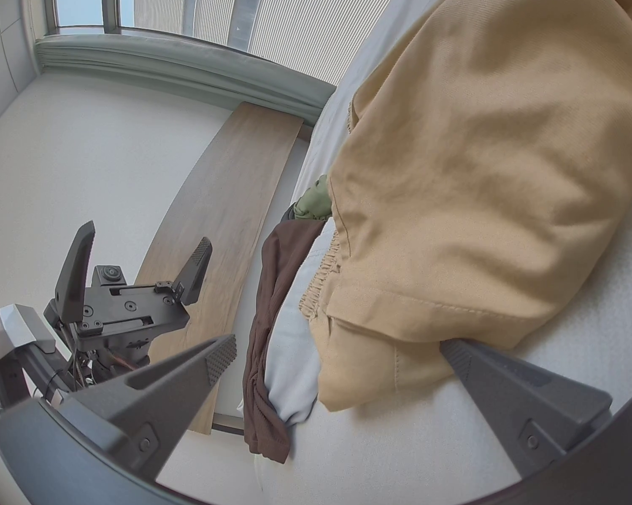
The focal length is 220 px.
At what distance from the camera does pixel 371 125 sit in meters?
0.110

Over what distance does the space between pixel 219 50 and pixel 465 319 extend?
4.508 feet

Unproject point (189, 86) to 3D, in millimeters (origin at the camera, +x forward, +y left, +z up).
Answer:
(959, 759, 925)

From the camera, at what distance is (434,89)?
74 millimetres

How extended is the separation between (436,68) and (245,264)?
81.7 cm

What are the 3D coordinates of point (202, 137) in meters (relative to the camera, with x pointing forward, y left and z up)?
(1.003, 0.616, 0.593)

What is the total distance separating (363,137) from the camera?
118mm

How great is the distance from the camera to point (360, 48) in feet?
2.425

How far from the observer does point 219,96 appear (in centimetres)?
103.0

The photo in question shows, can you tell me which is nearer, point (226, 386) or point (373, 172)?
point (373, 172)

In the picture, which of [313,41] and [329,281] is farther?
[313,41]

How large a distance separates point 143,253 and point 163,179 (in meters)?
0.360

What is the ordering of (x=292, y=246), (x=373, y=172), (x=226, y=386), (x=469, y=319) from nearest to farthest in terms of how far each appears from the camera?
(x=469, y=319) < (x=373, y=172) < (x=292, y=246) < (x=226, y=386)

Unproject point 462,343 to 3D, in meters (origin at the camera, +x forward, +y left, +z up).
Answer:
(0.071, -0.055, -0.037)

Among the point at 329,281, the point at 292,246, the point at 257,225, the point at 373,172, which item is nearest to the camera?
the point at 373,172

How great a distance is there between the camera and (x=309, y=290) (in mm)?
237

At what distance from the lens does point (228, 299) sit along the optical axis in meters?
0.753

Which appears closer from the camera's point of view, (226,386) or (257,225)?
(226,386)

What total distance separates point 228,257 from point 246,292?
14.7 cm

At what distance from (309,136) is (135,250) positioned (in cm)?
101.8

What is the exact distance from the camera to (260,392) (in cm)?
27.0

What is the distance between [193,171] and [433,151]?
1.046m

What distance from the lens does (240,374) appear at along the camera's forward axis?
722 mm
